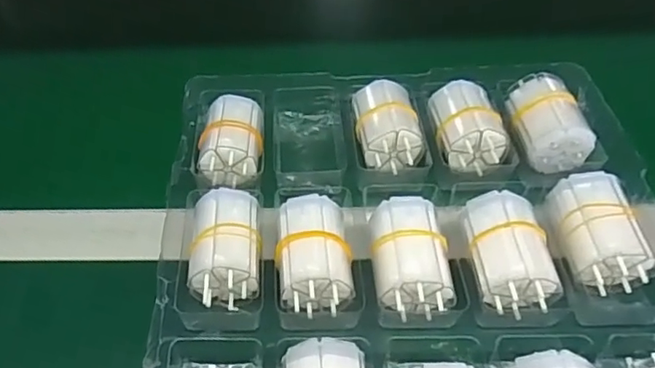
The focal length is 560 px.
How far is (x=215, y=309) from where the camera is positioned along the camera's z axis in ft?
0.994

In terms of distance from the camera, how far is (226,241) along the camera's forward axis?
0.981ft

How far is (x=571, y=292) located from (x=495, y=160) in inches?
3.73

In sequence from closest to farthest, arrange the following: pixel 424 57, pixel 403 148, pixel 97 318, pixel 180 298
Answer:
pixel 180 298 < pixel 403 148 < pixel 97 318 < pixel 424 57

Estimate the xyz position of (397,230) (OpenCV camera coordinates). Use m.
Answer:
(0.036, 0.025, 0.309)

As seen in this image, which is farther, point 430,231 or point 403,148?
point 403,148

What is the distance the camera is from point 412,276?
0.292m

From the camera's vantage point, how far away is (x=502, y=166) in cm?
37.9

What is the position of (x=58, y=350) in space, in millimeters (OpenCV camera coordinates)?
(-209, 131, 413)

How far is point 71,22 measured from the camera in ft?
3.744

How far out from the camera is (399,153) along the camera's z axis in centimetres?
37.7

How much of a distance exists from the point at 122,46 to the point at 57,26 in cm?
16.1

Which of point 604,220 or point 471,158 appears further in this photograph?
point 471,158

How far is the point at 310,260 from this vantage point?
294 mm

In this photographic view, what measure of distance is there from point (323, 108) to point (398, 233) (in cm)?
15.3

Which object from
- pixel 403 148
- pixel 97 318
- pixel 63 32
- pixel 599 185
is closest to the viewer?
pixel 599 185

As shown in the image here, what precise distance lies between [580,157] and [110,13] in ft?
3.570

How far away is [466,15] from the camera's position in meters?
1.581

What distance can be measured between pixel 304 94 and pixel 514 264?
8.08 inches

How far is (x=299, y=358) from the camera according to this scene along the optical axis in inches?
10.41

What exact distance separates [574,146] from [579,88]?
0.250 feet

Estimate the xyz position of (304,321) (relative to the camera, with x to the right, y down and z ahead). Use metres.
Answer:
(-0.013, 0.074, 0.304)

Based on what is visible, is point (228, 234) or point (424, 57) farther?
point (424, 57)
